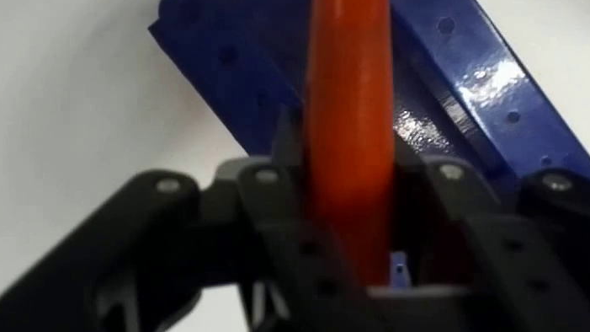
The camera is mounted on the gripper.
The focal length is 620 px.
Query: How far is it from the spot at pixel (534, 50) over to the orange wrench at (349, 48)? No need to be exact.
Result: ~19cm
Query: How far is it from the spot at pixel (523, 324) over to the spot at pixel (489, 126)? No need to be exact.
Result: ~16cm
Query: How far is it from the spot at pixel (203, 56) over to the spot at pixel (282, 202)? No need to be exact.
Result: ~13cm
Query: How far is it from the spot at pixel (165, 80) over to the spot at pixel (153, 137)? No need to be exact.
Result: ~3cm
Query: Between the orange wrench at (349, 48) and the spot at pixel (153, 137), which is nearer the lens?
Result: the orange wrench at (349, 48)
Query: Checking: how far is the spot at pixel (489, 126) from my camera right now? No need to be exact.
Result: ~24cm
Query: Work out how far the spot at pixel (282, 202) is from the camera's viewpoint. No need to be exact.
Result: ~12cm
